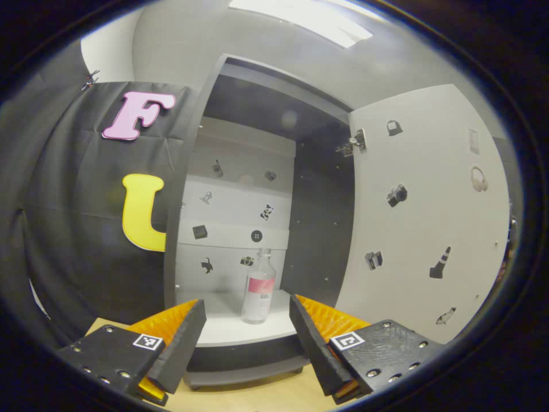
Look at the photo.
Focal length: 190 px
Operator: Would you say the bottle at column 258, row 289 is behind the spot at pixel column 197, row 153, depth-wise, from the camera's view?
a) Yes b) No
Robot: b
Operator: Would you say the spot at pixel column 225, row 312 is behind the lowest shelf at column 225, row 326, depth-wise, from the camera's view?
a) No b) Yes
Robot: b
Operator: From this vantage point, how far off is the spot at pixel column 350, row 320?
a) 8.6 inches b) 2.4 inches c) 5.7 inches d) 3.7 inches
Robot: d
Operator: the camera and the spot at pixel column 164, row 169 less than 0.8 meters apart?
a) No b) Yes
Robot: b
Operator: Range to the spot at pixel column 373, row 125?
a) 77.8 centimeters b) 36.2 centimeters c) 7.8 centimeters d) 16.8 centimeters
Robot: b
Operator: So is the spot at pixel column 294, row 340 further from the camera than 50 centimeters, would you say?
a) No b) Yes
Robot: a
